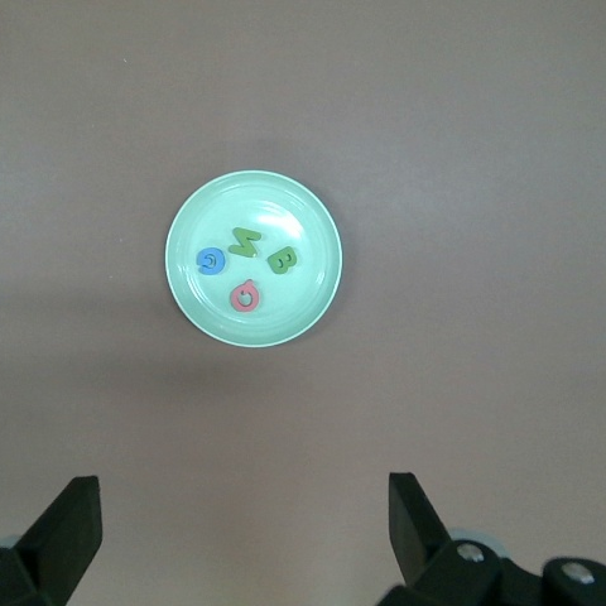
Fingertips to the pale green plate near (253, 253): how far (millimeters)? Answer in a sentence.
Measured at the fingertips, my distance to the pale green plate near (253, 253) is 423 millimeters.

